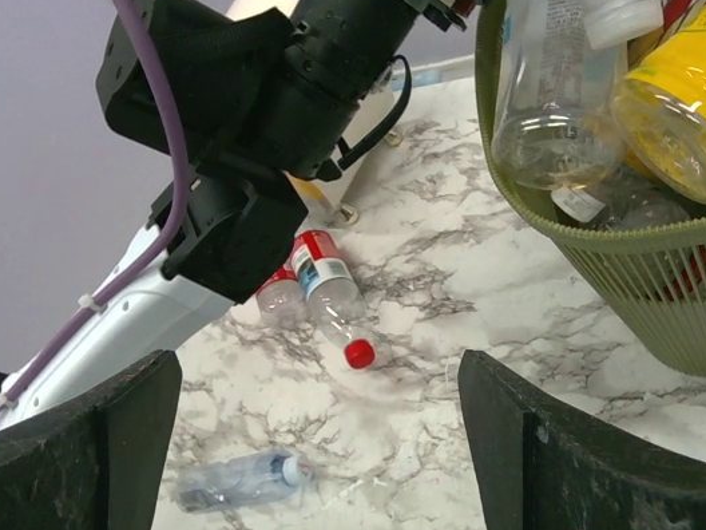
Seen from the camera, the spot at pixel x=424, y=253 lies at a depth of seventy centimetres.
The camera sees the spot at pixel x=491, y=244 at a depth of sixty-five centimetres.
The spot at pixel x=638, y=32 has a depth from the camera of twenty-eight centimetres.
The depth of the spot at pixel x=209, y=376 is eighty-two centimetres.
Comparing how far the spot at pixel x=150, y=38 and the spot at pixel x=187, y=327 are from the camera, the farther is the spot at pixel x=187, y=327.
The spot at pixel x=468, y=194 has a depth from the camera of seventy centimetres.
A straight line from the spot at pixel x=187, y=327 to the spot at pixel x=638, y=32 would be thirty centimetres long.
